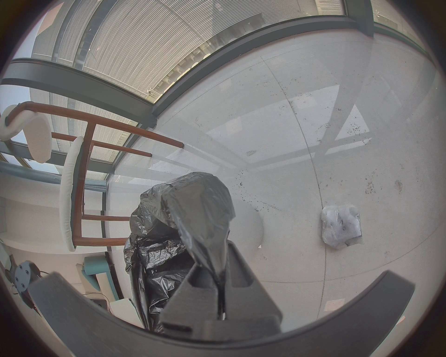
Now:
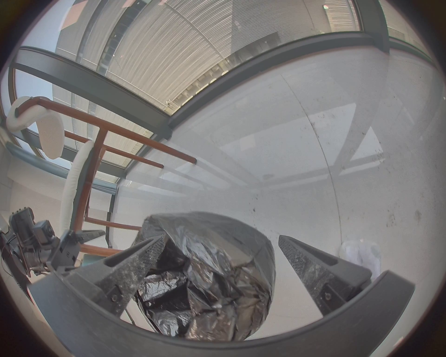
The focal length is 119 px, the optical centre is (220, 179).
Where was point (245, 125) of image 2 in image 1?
[230, 108]
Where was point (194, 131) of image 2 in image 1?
[179, 117]
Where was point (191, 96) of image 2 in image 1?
[172, 83]
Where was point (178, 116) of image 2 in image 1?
[161, 104]
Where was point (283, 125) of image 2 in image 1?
[267, 106]
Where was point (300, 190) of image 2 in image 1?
[285, 168]
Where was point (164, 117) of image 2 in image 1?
[147, 106]
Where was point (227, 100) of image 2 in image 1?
[211, 83]
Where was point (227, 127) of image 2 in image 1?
[212, 111]
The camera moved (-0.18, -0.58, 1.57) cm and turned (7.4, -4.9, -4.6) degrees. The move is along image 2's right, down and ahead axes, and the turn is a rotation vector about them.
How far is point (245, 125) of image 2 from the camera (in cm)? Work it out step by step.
In image 1: (230, 108)
Lens distortion: too large to triangulate
Estimated depth: about 41.9 cm
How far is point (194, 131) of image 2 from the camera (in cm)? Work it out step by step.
In image 1: (179, 117)
Lens distortion: too large to triangulate
Estimated depth: about 62.0 cm
